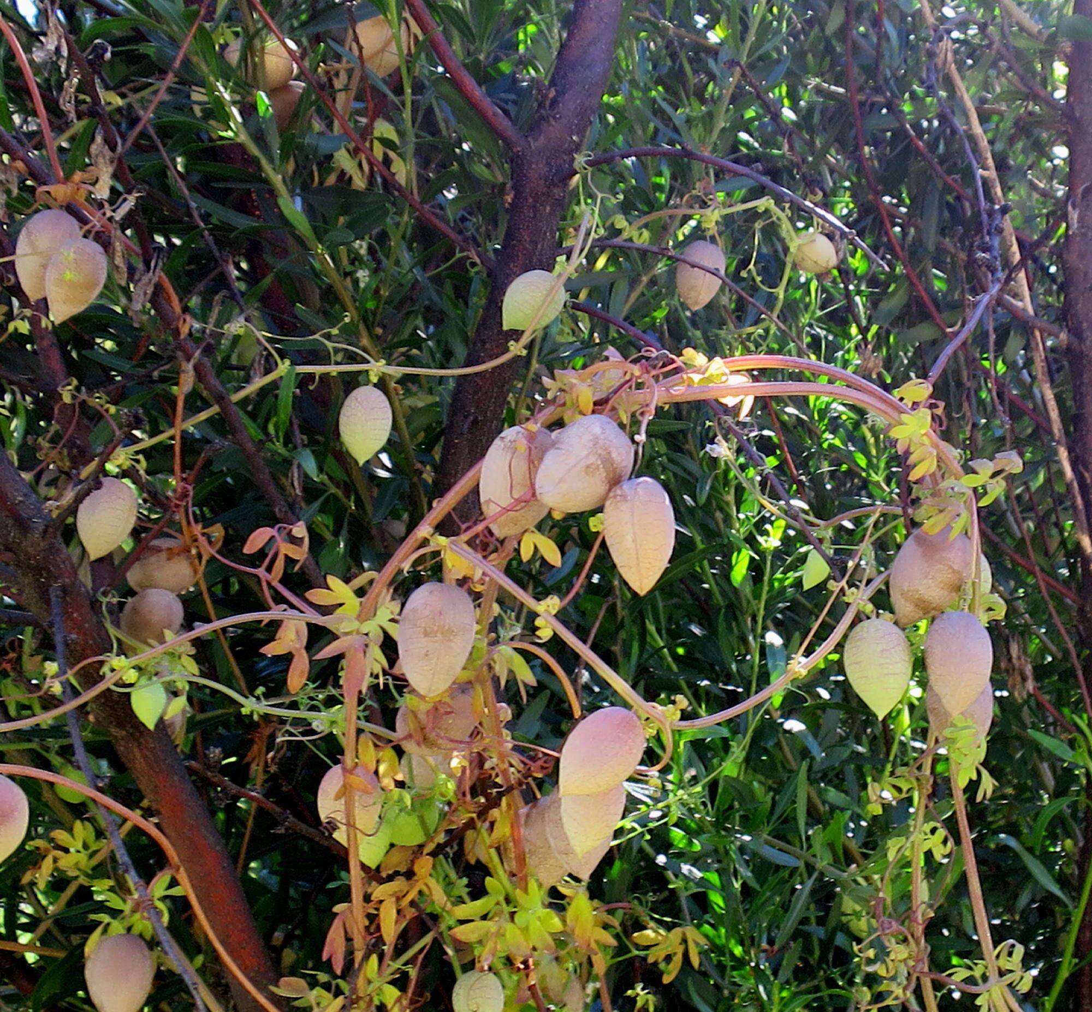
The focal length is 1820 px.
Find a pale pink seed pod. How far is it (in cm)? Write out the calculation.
Position in the image: (639, 530)
Opposite edges: (635, 478), (643, 594)
Apparent size = sqrt((643 - 635)**2 + (594 - 478)**2) = 116 px
Actual size ~ 2.8 cm
Depth = focal length * actual size / apparent size = 1820 * 2.8 / 116 = 43.9 cm
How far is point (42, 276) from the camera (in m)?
0.557
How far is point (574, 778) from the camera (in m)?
0.453
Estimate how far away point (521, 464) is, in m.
0.457
